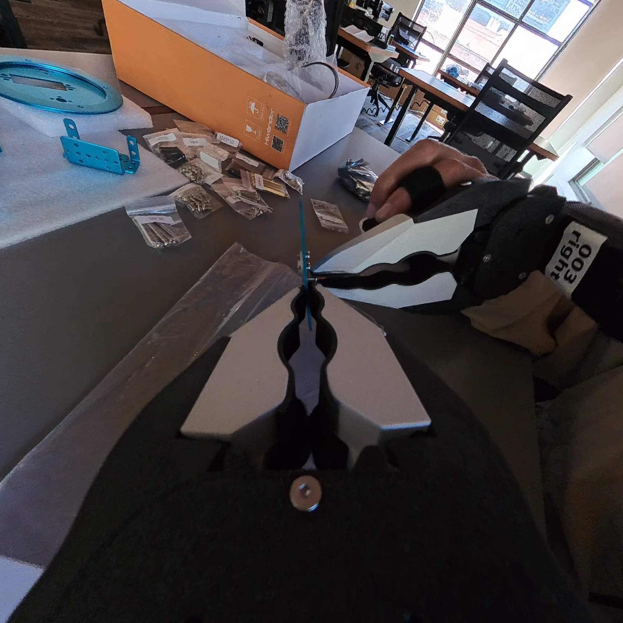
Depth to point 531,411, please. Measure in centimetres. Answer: That's 26.3 cm.
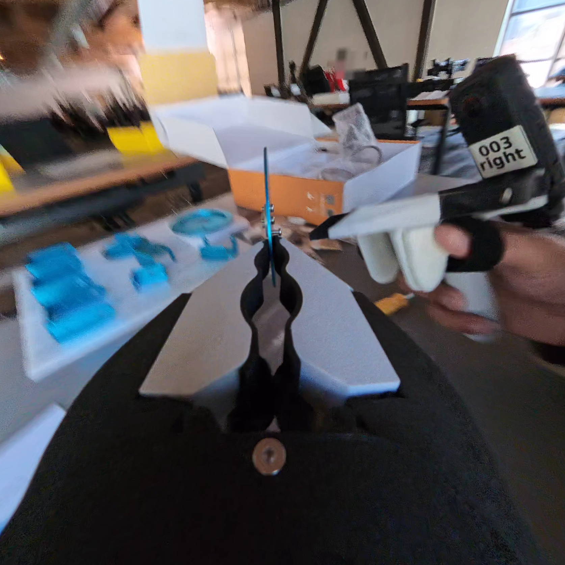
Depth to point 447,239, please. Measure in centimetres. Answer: That's 16.4 cm.
